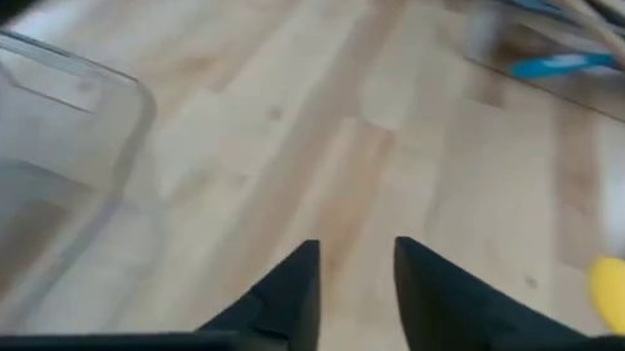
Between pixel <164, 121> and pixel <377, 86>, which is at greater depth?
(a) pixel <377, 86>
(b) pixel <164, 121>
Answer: a
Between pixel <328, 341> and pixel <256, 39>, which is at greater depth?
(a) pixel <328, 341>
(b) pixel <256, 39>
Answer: b
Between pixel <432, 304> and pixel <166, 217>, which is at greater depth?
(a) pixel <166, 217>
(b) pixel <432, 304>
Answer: a
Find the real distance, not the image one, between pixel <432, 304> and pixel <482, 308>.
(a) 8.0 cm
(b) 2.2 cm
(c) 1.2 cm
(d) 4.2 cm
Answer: c
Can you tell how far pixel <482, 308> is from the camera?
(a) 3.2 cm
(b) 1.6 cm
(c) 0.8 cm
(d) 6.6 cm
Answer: d
